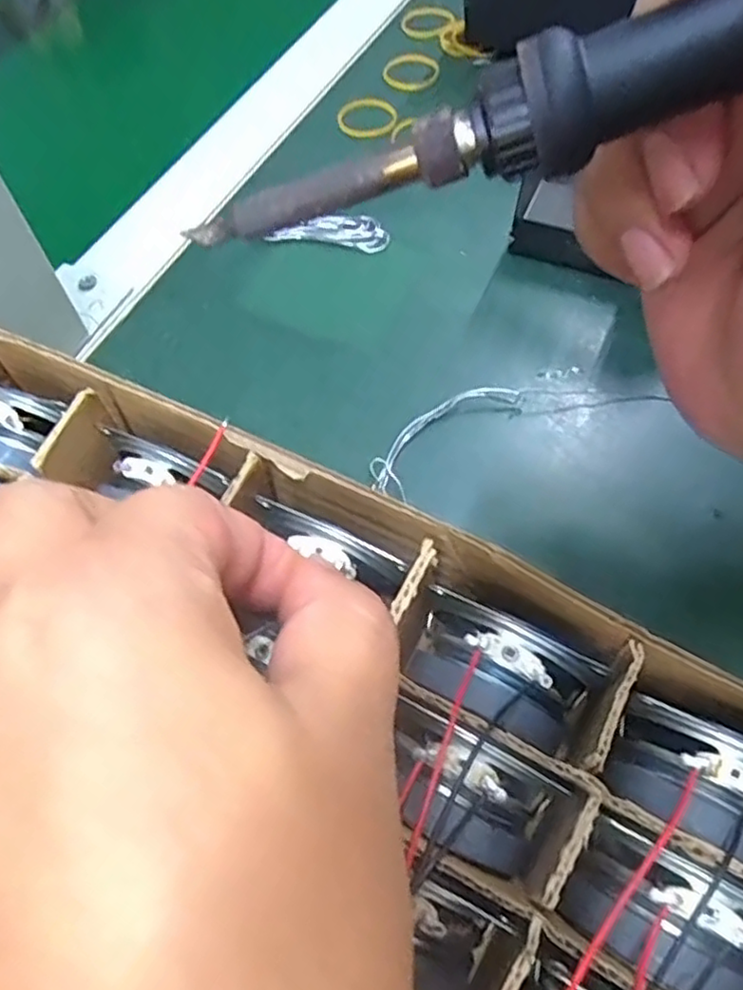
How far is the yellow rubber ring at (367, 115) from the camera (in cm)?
35.9
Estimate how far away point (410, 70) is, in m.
0.375
